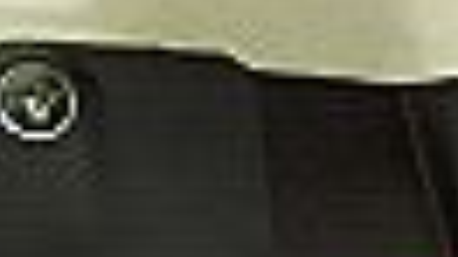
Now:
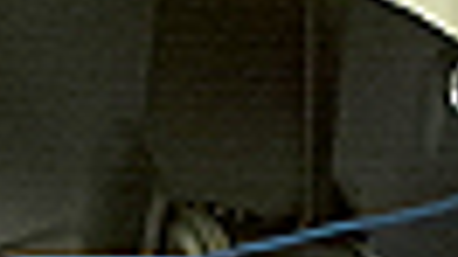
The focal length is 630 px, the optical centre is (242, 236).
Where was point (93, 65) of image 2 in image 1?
[223, 234]
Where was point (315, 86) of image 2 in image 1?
[435, 184]
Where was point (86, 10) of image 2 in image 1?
[205, 187]
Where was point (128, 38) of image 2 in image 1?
[247, 200]
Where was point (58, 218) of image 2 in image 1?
out of view
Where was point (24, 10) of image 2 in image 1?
[153, 204]
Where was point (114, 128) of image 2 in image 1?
out of view
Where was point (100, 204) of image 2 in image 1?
out of view
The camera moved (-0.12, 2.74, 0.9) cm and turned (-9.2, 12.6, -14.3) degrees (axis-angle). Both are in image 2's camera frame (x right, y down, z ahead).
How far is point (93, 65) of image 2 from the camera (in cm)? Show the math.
In image 1: (223, 234)
Lens distortion: small
With the camera's turn undone = (223, 234) rotated by (9.2, -12.6, 14.3) degrees = (95, 108)
Parallax in y = 108 - 65 = 43 px
Pixels from centre = 108 - 236 = -128 px
Depth = (focal length * move down - pixels from centre * move ahead) / parallax = (630 * 2.74 - (-128) * 0.9) / 43 = (1726.2 - (-115.2)) / 43 = 1841.4 / 43 = 42.8 cm
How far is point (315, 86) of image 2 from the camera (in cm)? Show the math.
In image 1: (435, 184)
Lens distortion: small
With the camera's turn undone = (435, 184) rotated by (9.2, -12.6, 14.3) degrees = (313, 117)
Parallax in y = 117 - 86 = 31 px
Pixels from centre = 117 - 236 = -119 px
Depth = (focal length * move down - pixels from centre * move ahead) / parallax = (630 * 2.74 - (-119) * 0.9) / 31 = (1726.2 - (-107.1)) / 31 = 1833.3 / 31 = 59.1 cm
